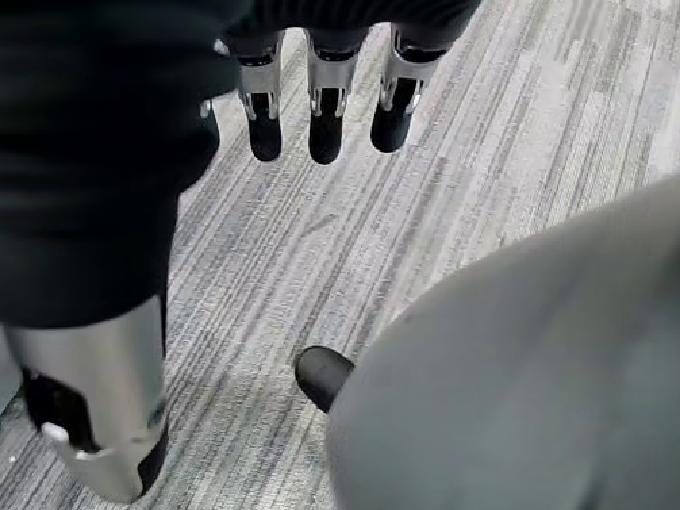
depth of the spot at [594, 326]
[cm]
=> I'd say 10.7 centimeters.
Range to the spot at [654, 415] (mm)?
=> Depth: 129 millimeters.
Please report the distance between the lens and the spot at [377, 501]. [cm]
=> Somewhere near 12.9 centimeters.
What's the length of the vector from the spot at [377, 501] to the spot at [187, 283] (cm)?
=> Approximately 47.5 centimeters.
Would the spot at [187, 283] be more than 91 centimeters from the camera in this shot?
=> no
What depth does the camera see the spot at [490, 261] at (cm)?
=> Approximately 14.3 centimeters.
